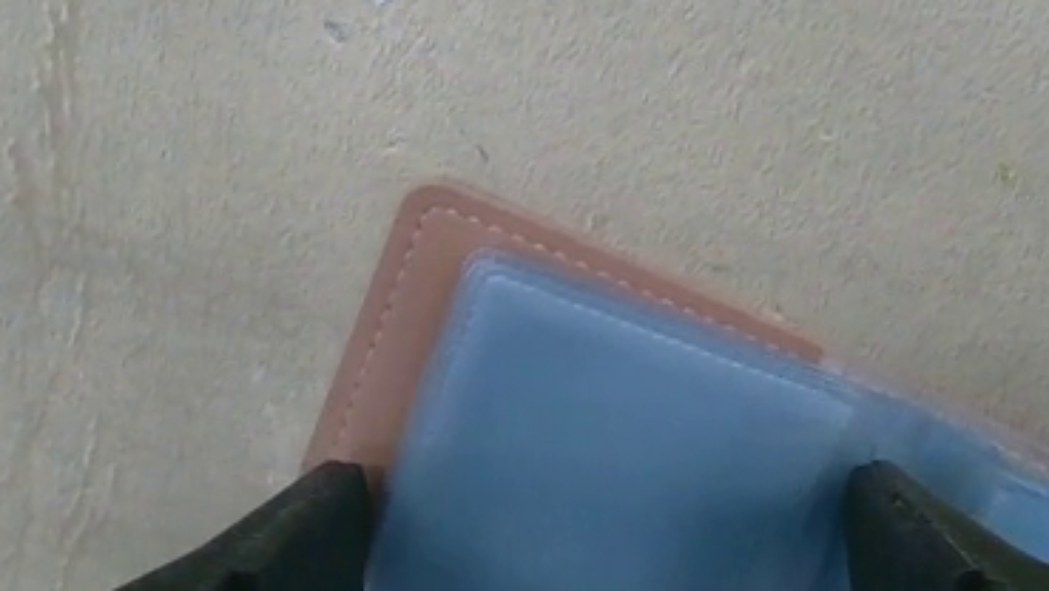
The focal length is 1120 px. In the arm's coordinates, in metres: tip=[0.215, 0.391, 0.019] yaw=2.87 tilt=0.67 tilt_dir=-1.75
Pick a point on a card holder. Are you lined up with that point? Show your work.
Card holder: at (629, 527)
Where the gripper would land, going straight down: (607, 488)
Offset right in the picture ≈ 0.004 m
Offset up in the picture ≈ -0.006 m
Picture right, in the arm's axes = (cos(yaw), sin(yaw)) = (cos(2.87), sin(2.87)) = (-0.963, 0.268)
Picture up, in the arm's axes = (-sin(yaw), cos(yaw)) = (-0.268, -0.963)
Move = offset right · picture right + offset up · picture up = 0.004 · (-0.963, 0.268) + (-0.006) · (-0.268, -0.963) = (-0.002, 0.007) m
Goal = tip + move = (0.215, 0.391) + (-0.002, 0.007) = (0.213, 0.398) m
Distance to move = √((-0.002)² + 0.007²) = 0.007 m
Lined up (within 0.02 m)? 0.007 < 0.02, so yes
